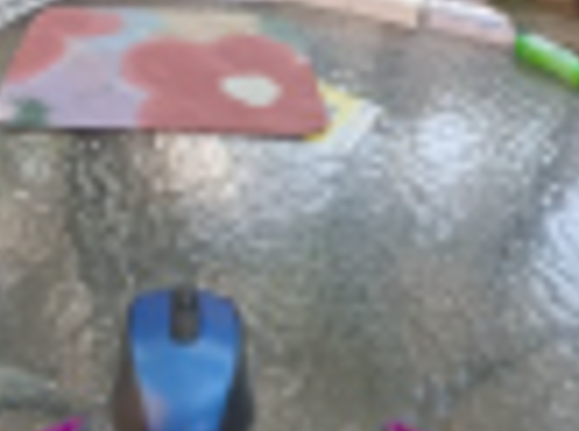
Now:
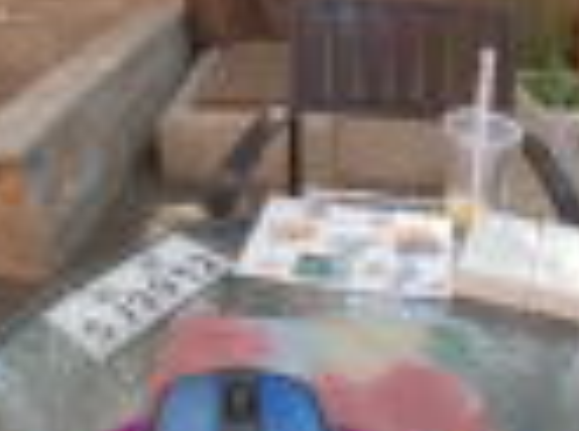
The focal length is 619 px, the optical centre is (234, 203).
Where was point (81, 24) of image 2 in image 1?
out of view
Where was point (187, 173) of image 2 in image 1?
hidden
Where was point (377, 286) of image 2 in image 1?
out of view
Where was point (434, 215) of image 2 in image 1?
out of view
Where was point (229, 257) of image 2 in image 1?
out of view
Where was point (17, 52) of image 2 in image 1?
out of view
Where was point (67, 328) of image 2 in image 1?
out of view
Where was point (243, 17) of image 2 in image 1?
out of view
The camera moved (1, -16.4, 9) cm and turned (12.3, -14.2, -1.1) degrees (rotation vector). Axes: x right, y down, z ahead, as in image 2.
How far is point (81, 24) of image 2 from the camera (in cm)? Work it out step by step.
Same point in image 1: out of view, so can't triangulate
Depth by eye ≈ 335.1 cm
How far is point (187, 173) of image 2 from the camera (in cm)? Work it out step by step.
Same point in image 1: hidden, so can't triangulate
Depth by eye ≈ 241.3 cm
